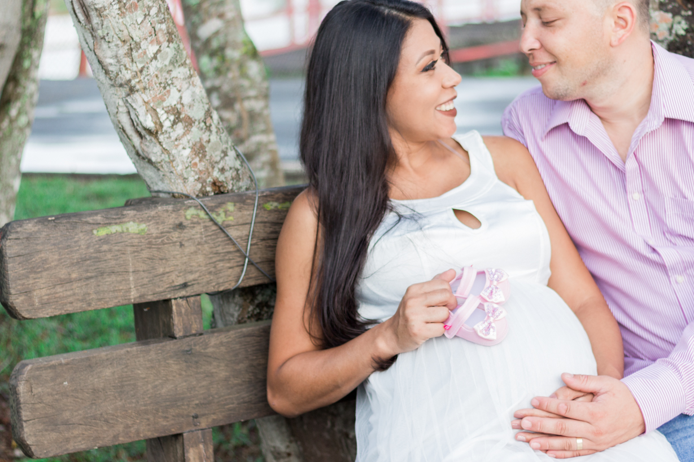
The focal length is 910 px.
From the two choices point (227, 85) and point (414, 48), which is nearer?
point (414, 48)

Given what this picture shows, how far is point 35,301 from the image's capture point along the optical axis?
227 cm

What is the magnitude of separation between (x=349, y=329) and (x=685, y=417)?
36.1 inches

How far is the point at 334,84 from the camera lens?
98.8 inches

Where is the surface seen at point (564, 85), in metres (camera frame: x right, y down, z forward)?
(0.62, -0.41, 2.53)

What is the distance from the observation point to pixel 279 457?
9.82ft

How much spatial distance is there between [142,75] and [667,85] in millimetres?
1445

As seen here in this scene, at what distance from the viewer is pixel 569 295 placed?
101 inches

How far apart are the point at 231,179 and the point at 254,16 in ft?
41.6

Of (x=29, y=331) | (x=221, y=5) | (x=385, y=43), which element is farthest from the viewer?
(x=29, y=331)

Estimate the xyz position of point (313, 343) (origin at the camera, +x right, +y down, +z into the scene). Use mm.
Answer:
(-89, 299, 2415)

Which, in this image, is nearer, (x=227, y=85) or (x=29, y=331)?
(x=227, y=85)

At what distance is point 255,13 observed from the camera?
64.7 ft

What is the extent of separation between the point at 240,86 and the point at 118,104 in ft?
4.24

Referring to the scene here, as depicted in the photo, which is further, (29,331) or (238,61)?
(29,331)

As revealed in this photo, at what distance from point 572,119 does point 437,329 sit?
0.84 m

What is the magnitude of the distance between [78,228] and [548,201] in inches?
52.0

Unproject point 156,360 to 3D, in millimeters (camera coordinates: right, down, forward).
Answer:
(-508, 344, 2447)

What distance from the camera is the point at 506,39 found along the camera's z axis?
13.5m

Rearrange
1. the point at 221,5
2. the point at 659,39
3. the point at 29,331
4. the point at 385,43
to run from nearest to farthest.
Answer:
the point at 385,43, the point at 659,39, the point at 221,5, the point at 29,331

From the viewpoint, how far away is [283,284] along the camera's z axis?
2422mm

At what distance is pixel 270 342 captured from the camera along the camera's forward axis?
2.47 metres

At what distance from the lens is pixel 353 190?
2445 millimetres
